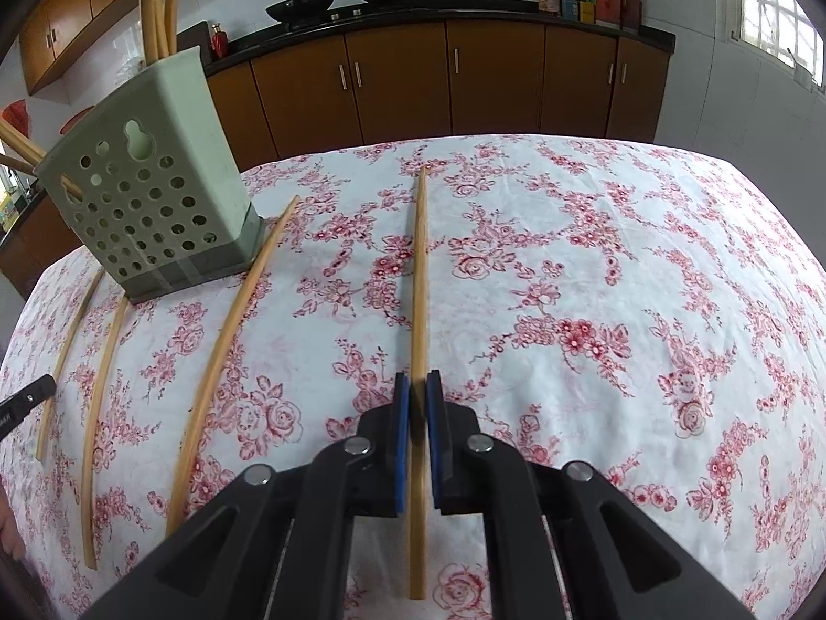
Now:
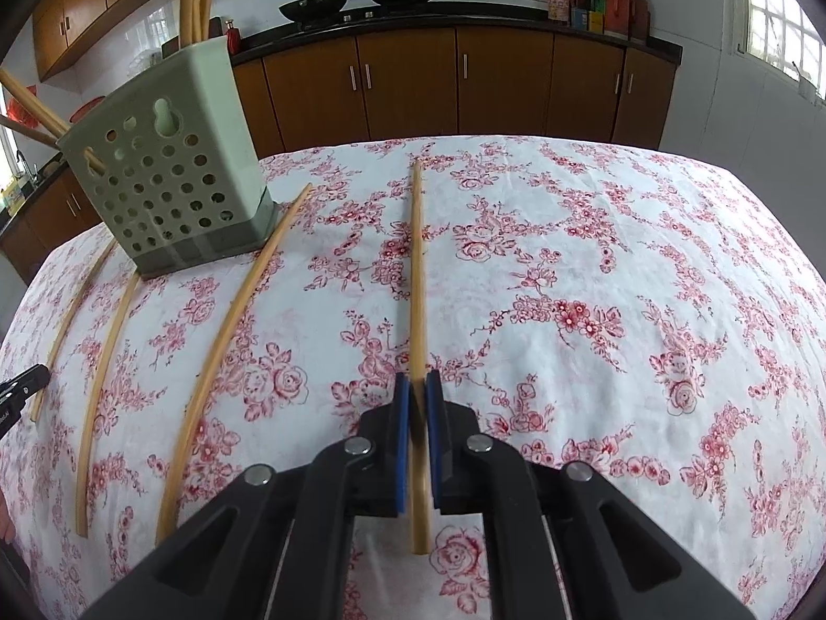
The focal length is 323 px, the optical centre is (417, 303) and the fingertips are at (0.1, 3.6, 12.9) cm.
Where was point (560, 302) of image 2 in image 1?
[564, 321]
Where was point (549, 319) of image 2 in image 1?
[553, 342]
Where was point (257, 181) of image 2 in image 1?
[240, 197]
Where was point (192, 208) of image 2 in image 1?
[174, 231]
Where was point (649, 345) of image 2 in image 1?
[656, 363]
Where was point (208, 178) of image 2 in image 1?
[188, 201]
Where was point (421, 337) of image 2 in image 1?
[422, 358]
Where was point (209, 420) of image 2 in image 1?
[204, 457]
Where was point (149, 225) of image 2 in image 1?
[133, 250]
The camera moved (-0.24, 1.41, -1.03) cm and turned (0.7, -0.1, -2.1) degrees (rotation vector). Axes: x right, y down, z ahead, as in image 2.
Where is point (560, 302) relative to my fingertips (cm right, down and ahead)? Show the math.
In image 1: (564, 321)
Lens distortion: too large to triangulate
Depth by eye ≈ 15.7 cm
Right of the camera ≈ 7.5 cm
Down from the camera ≈ -0.1 cm
Offset = (right, down, depth) − fingertips = (7.5, -0.1, 15.7) − (0.1, 3.6, 12.9) = (7.4, -3.7, 2.8) cm
Between the fingers? no
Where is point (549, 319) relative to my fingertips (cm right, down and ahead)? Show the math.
In image 1: (553, 342)
Lens distortion: too large to triangulate
Depth by eye ≈ 15.0 cm
Right of the camera ≈ 6.5 cm
Down from the camera ≈ 0.8 cm
Offset = (right, down, depth) − fingertips = (6.5, 0.8, 15.0) − (0.1, 3.6, 12.9) = (6.4, -2.8, 2.1) cm
Between the fingers? no
